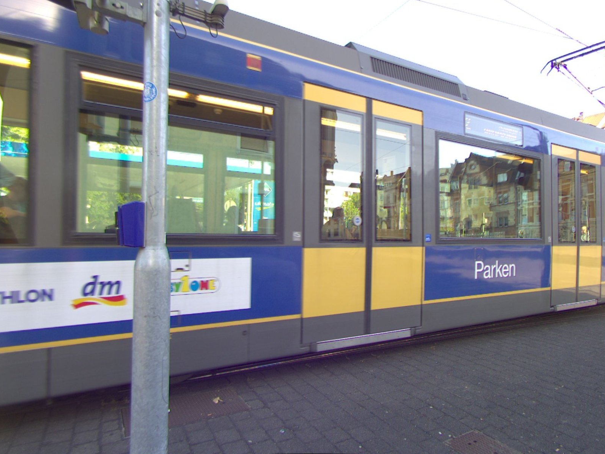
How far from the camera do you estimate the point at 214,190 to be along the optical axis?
305 cm

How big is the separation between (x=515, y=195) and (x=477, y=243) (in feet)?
3.74

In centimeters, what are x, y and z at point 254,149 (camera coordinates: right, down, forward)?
(-41, -64, 320)

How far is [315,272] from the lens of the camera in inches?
138

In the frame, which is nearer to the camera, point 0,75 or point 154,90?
point 154,90

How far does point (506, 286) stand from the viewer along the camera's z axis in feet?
16.1

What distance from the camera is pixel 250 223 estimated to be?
125 inches

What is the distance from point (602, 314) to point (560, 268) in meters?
1.57

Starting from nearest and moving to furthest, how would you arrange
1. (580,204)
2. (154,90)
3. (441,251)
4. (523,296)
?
(154,90) < (441,251) < (523,296) < (580,204)

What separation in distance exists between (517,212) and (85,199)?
17.5 feet

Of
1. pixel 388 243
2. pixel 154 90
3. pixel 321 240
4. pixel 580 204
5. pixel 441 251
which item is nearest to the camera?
pixel 154 90

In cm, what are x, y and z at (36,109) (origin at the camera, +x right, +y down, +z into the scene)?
(-296, -126, 427)

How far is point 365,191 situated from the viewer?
14.8 ft

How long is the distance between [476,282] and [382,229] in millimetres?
1611

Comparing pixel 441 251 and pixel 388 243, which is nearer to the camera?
pixel 388 243

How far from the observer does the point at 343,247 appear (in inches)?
144

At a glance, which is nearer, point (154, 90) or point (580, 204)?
point (154, 90)

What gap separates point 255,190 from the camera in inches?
127

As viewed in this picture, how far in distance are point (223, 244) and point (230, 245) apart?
66mm

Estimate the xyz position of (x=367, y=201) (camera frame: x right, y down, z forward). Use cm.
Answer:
(79, -29, 449)

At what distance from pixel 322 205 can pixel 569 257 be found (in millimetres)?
4582

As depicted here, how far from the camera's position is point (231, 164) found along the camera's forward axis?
3.06 meters

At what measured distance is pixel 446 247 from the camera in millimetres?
4356
